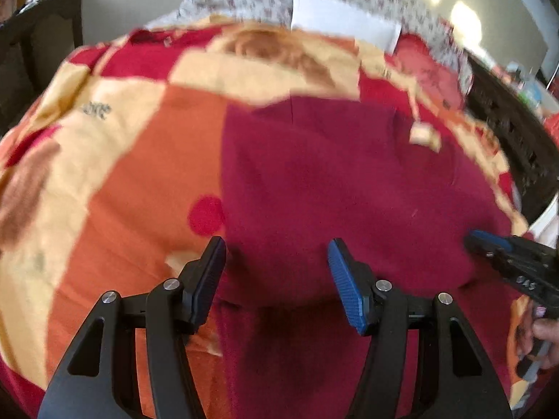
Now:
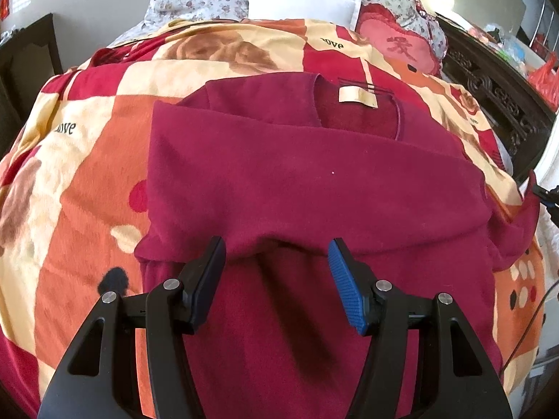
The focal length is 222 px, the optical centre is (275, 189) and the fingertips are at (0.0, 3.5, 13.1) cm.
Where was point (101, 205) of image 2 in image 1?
[148, 219]
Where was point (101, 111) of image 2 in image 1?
[146, 98]
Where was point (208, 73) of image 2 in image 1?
[286, 80]
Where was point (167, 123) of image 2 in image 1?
[246, 131]
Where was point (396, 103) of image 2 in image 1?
[452, 149]
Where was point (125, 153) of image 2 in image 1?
[181, 157]
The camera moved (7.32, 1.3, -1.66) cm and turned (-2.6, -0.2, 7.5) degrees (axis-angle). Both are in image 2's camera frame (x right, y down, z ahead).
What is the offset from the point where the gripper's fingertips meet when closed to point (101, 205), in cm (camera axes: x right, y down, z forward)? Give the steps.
Same point in image 1: (148, 219)
Lens distortion: too large to triangulate
Depth ≈ 15.8 cm
Right of the camera ≈ -16.0 cm
Down from the camera ≈ 1.5 cm
From the fingertips = (right, down, depth) - fingertips = (-16.0, 1.5, 15.8) - (0.0, 3.5, 13.1) = (-16.0, -2.0, 2.7) cm
Between the fingers? no
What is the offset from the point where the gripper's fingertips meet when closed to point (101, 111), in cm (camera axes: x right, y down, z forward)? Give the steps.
Same point in image 1: (146, 98)
Lens distortion: too large to triangulate
Depth ≈ 20.4 cm
Right of the camera ≈ -22.0 cm
Down from the camera ≈ -9.9 cm
From the fingertips = (right, down, depth) - fingertips = (-22.0, -9.9, 20.4) - (0.0, 3.5, 13.1) = (-22.0, -13.4, 7.3) cm
Between the fingers? no
